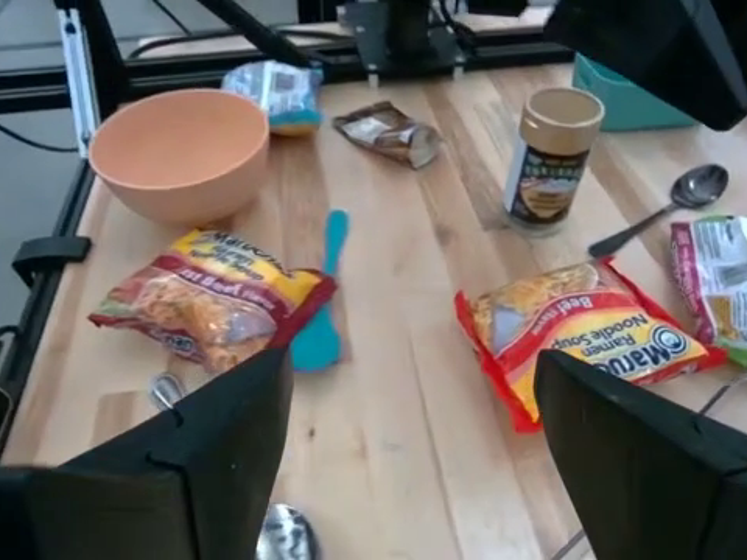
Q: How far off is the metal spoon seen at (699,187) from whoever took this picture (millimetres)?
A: 455 mm.
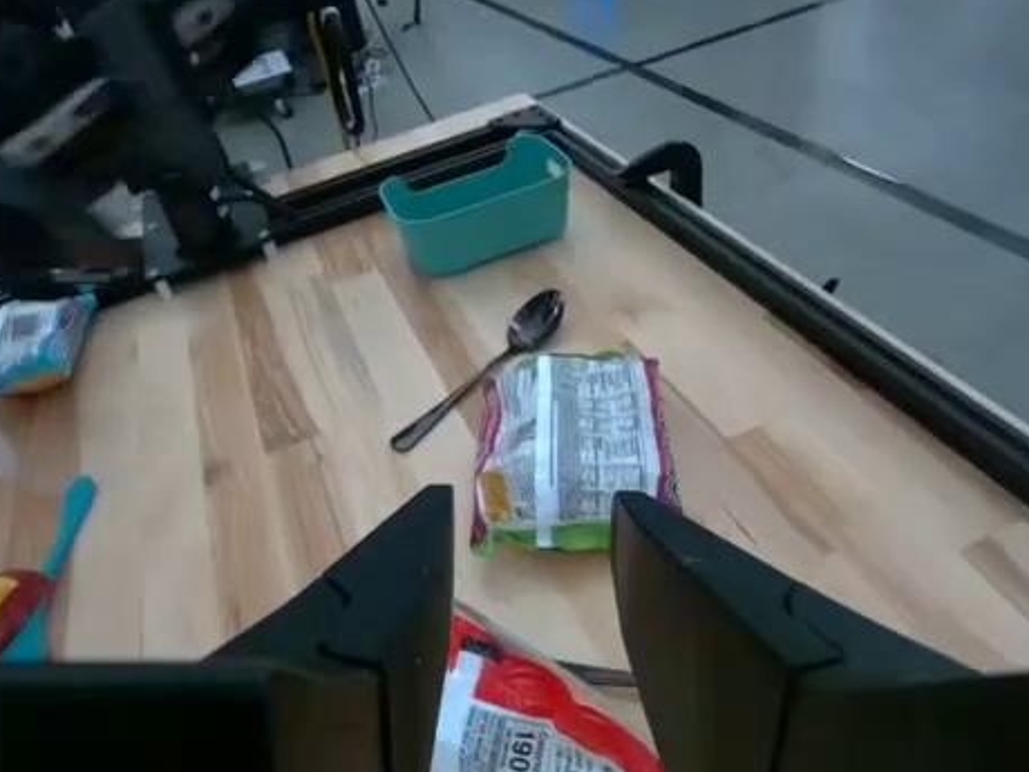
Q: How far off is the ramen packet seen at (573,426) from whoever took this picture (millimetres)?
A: 395 mm.
